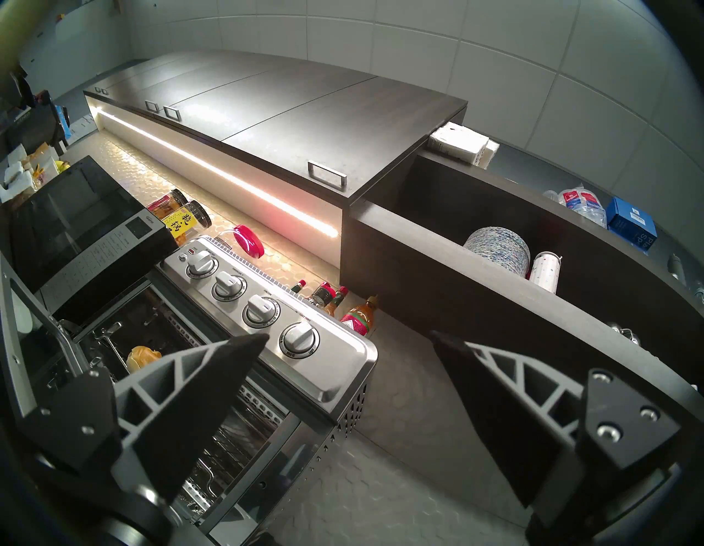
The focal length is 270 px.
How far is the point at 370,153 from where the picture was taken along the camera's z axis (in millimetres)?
710

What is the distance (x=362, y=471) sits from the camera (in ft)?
1.773

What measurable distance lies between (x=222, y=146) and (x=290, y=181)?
27.5 centimetres

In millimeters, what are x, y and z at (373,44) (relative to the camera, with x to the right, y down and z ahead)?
(176, -1560, 1685)

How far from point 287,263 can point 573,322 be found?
0.797 metres

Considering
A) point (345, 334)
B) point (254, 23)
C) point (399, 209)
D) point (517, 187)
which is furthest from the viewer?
point (254, 23)

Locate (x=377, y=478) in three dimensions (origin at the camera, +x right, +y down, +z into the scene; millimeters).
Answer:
(65, 463, 532)

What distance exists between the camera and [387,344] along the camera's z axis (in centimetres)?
73.3

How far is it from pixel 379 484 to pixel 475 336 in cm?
40.0

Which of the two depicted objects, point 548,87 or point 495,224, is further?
point 548,87

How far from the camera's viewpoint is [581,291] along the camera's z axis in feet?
2.454

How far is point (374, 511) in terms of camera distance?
0.490 meters

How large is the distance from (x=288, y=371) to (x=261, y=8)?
292.6cm

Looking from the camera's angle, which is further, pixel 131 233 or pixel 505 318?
pixel 505 318

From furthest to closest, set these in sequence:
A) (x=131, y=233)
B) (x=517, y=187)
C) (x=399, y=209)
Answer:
(x=399, y=209)
(x=517, y=187)
(x=131, y=233)

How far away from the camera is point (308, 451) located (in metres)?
0.269

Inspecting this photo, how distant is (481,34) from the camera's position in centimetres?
127.6

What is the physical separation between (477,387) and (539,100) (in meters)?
1.944

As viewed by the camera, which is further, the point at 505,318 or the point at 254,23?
the point at 254,23

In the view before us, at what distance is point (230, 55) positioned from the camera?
1.467m

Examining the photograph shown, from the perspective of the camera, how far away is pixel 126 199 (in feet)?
1.601

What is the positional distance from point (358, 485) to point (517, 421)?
63.4 centimetres

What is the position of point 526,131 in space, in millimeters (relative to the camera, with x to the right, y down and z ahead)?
(1121, -851, 1507)
